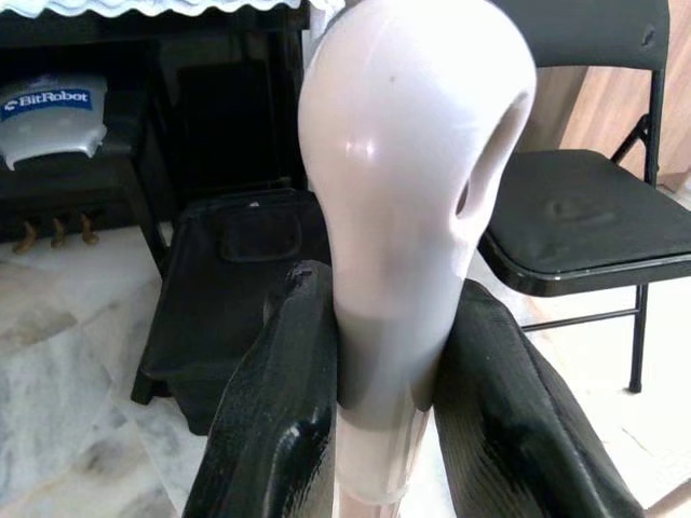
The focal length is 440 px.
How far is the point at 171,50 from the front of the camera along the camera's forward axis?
863 mm

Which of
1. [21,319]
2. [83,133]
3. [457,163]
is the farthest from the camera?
[21,319]

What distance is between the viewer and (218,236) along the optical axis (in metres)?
0.897

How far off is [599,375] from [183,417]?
883 millimetres

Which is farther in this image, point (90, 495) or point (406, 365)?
point (90, 495)

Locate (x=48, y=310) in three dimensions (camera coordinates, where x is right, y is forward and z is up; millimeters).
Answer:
(-719, 1027, -125)

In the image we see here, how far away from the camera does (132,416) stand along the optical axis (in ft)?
2.823

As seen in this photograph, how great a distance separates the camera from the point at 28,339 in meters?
0.970

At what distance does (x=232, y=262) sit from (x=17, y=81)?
51.3 centimetres

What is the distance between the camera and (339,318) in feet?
0.247

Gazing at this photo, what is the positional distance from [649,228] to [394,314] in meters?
0.847

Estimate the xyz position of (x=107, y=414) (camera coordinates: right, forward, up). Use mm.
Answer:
(-484, 861, -313)

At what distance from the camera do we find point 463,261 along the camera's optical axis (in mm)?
65

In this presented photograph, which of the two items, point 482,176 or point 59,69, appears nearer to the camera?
point 482,176

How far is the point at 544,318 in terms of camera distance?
104.6 centimetres

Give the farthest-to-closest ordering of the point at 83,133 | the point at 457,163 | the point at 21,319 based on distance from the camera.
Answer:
1. the point at 21,319
2. the point at 83,133
3. the point at 457,163

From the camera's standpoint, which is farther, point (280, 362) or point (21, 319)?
point (21, 319)

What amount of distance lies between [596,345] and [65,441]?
1.136 meters

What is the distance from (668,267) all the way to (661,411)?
15.31 inches

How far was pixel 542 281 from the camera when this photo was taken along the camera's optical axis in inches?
25.11

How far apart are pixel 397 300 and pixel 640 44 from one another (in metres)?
0.972

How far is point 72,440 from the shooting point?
2.710ft

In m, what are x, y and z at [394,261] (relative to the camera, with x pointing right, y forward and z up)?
(0.006, 0.062, -0.001)
